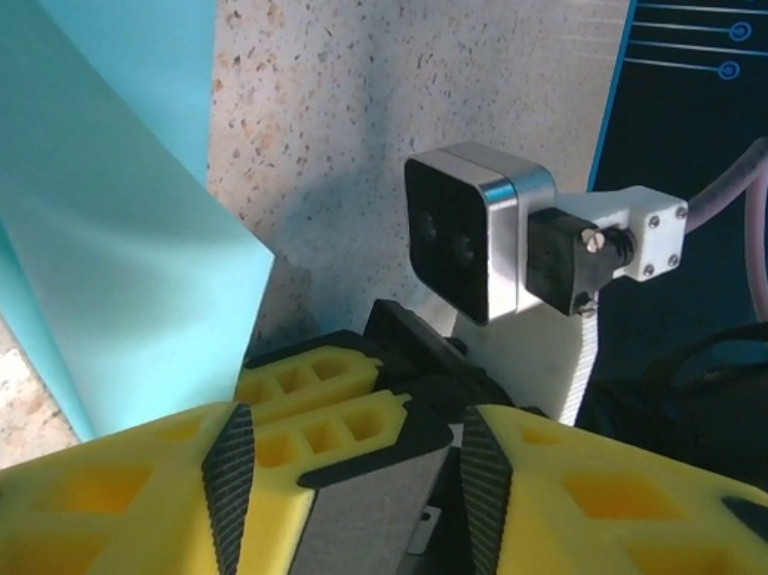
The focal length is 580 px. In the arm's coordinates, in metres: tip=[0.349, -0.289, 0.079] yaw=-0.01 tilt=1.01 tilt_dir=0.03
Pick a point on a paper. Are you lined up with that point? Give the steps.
Paper: at (45, 20)
Going straight down, the gripper lands at: (123, 316)
Offset right in the image: about 0.000 m
Offset up in the image: about 0.059 m
Image right, in the arm's axes = (cos(yaw), sin(yaw)) = (cos(-0.01), sin(-0.01)) = (1.000, -0.010)
Image up, in the arm's axes = (-sin(yaw), cos(yaw)) = (0.010, 1.000)
Move = offset right * image right + offset up * image up = 0.000 * (1.000, -0.010) + 0.059 * (0.010, 1.000) = (0.001, 0.059) m
New position = tip + move = (0.349, -0.289) + (0.001, 0.059) = (0.350, -0.230) m
Distance to move = sqrt(0.001^2 + 0.059^2) = 0.059 m
Lined up (within 0.02 m)? 0.059 >= 0.02, so no
